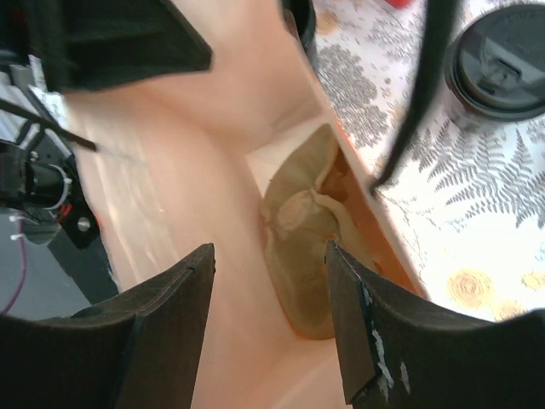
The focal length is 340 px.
- the black cup at (x=495, y=66) sideways distance from gripper: right 17 cm
- remaining end effector advance to the black cup at (x=495, y=66): 16 cm
